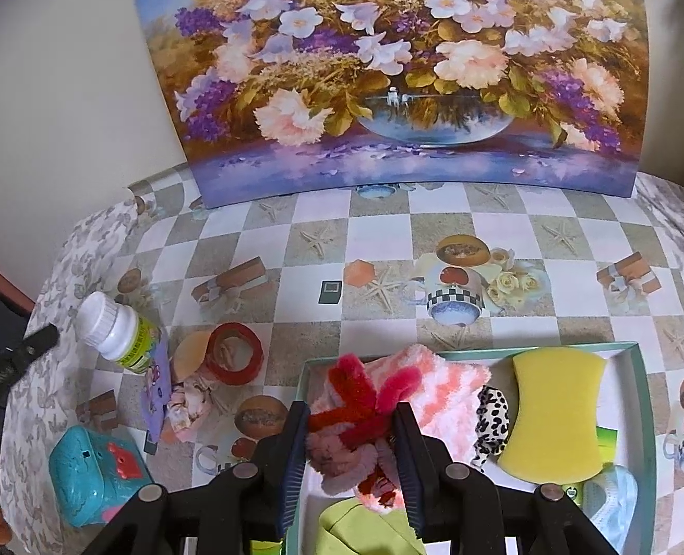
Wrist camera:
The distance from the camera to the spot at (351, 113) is 32.3cm.
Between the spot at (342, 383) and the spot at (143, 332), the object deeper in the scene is the spot at (143, 332).
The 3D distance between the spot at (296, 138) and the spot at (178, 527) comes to 37.2cm.
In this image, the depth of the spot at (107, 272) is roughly 42.5cm.
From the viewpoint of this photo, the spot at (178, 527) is 5.4cm away.
